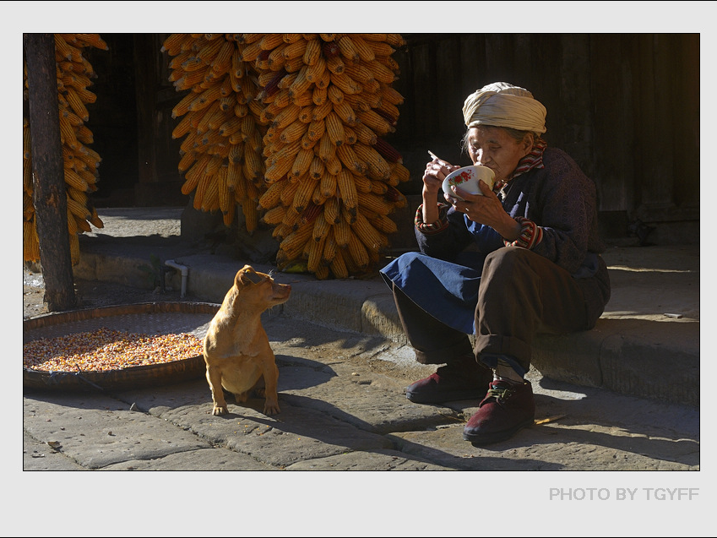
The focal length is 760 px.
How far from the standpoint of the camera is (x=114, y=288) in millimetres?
5781

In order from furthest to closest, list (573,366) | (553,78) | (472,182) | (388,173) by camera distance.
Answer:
(553,78), (388,173), (573,366), (472,182)

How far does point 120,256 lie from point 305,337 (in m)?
2.30

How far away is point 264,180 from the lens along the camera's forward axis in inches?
193

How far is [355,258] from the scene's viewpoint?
15.1ft

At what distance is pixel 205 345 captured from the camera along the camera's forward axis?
3.03m

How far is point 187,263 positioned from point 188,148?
2.84 feet

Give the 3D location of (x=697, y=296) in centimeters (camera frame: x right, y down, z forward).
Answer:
(167, 13, 372)

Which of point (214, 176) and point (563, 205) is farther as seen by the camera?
point (214, 176)

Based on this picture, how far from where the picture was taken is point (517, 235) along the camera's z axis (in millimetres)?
2629

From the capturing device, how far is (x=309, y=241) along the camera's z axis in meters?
4.69

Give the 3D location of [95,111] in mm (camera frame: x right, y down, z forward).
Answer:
(-3429, -2062, 9888)

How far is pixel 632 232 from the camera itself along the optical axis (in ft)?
18.8

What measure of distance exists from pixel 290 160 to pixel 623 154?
270 cm

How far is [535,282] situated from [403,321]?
25.5 inches

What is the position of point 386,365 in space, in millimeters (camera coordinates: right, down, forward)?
(139, 479, 3763)

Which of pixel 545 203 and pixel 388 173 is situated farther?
pixel 388 173

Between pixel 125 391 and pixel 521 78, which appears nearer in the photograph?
pixel 125 391

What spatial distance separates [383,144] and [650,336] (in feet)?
7.11

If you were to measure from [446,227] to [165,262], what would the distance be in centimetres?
314

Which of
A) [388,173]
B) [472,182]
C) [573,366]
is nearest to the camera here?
[472,182]

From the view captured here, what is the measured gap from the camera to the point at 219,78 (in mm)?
4988

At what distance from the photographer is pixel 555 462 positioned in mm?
2416
